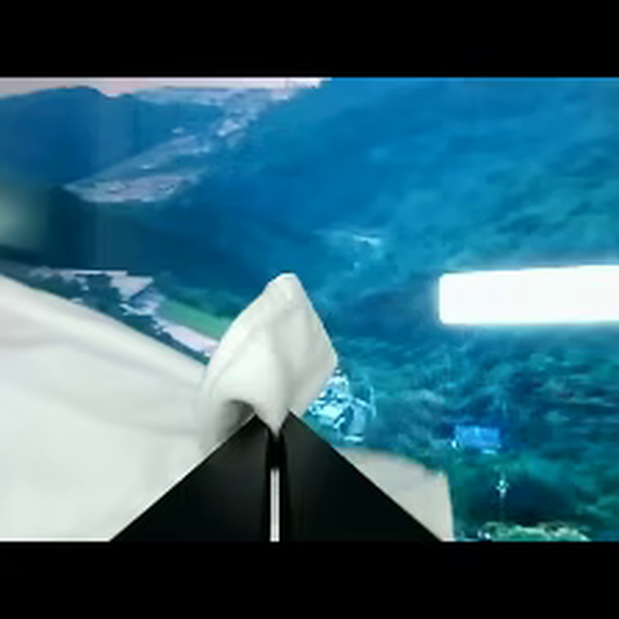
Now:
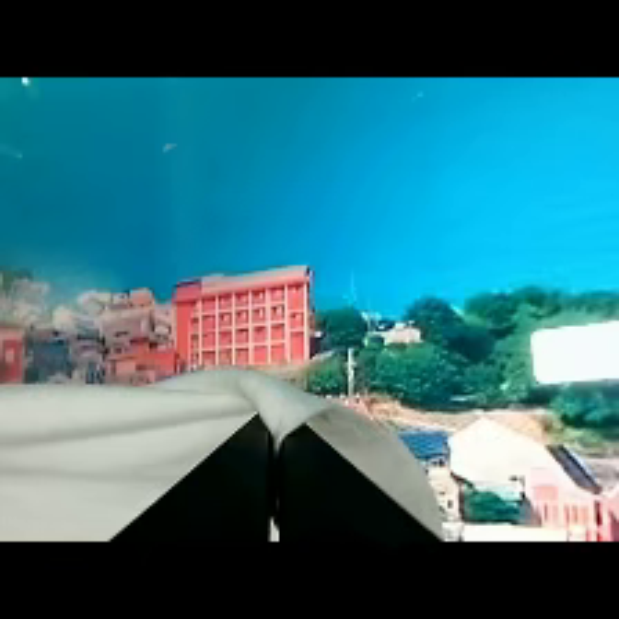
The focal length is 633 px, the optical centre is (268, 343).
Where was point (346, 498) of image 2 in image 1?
on the gripper
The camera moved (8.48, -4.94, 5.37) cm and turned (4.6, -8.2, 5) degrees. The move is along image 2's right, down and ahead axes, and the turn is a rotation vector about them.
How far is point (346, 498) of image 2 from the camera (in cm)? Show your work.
In image 1: it moves with the camera, so can't triangulate
Depth: about 11.0 cm
